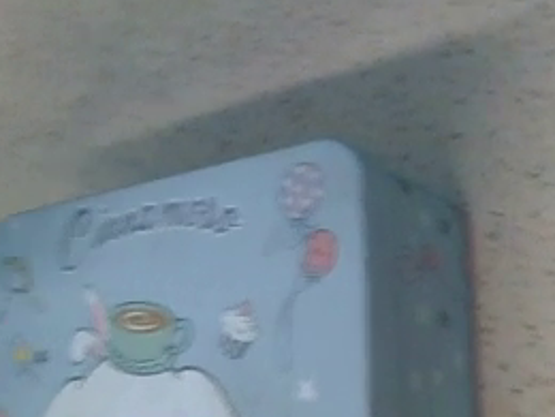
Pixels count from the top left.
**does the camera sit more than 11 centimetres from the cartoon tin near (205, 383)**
yes

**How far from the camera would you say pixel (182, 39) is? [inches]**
Looks like 15.7 inches.

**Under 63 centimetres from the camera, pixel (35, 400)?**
yes

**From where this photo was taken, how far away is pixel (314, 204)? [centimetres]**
About 23.5 centimetres from the camera.

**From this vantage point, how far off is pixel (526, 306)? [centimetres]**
27.0 centimetres, roughly.

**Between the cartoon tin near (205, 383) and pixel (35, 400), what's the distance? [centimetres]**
The distance is about 8.0 centimetres.

